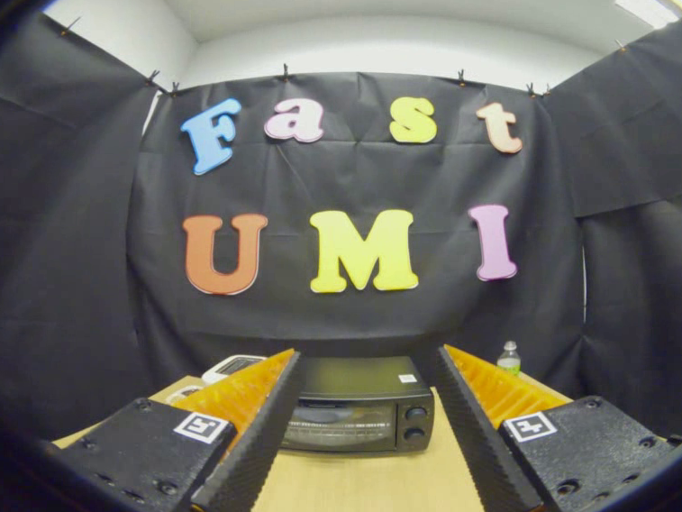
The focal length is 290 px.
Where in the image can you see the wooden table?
[373,495]

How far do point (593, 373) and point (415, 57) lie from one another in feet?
6.04

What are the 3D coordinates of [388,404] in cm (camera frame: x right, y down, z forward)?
(7.0, 27.4, 41.5)

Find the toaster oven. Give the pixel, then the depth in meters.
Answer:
[358,407], 0.417 meters

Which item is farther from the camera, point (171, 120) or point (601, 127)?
point (171, 120)

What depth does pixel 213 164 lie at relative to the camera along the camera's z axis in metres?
1.01

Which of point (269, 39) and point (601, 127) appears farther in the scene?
point (269, 39)

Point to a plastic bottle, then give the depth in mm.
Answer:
(507, 356), 570 mm

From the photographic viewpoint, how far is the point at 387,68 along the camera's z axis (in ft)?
3.70

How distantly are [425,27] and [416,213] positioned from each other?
1.45 metres

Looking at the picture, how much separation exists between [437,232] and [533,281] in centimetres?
41.4

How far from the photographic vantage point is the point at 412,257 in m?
0.91

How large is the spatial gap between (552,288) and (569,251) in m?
0.18

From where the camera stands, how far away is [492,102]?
1.05 m

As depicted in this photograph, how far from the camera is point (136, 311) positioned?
2.856 feet

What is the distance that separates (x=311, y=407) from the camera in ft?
1.39

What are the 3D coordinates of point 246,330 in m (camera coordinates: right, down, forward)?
(-0.293, 0.260, 0.848)

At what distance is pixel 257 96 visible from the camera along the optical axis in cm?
107.5

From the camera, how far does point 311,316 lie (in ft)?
2.81
